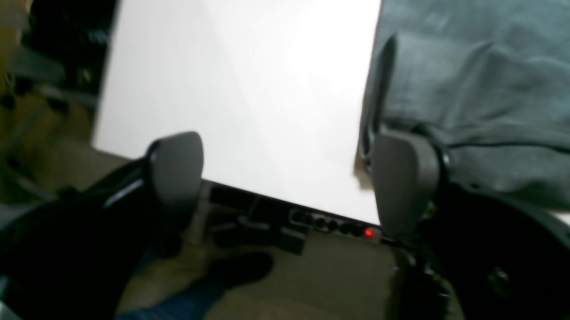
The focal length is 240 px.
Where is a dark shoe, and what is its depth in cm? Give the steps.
Position in the image: (240, 270)
Edge pixels: (237, 256), (244, 283)
Size in the image = √((244 − 237)² + (283 − 256)²) = 28 px
Physical size ≈ 11.0 cm
Depth = focal length × physical size / size in the image = 240 × 11.0 / 28 = 94.3 cm
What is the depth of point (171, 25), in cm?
20.4
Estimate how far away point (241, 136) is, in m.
0.187
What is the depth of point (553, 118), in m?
0.147
